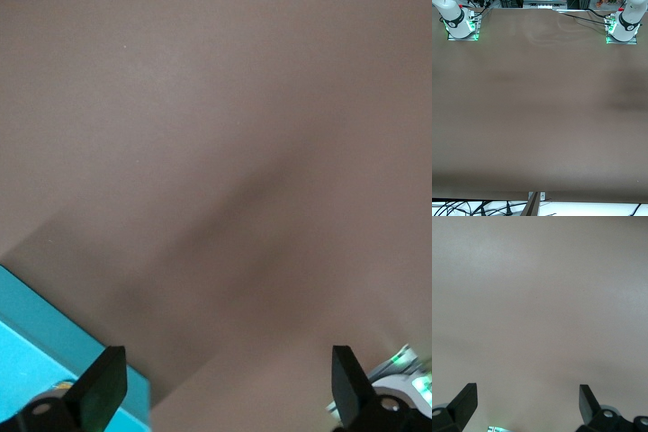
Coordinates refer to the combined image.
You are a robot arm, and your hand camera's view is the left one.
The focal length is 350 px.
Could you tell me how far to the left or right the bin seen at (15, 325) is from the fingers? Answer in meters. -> left: 0.272
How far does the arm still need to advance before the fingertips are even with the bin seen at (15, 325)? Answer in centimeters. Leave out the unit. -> 24.1
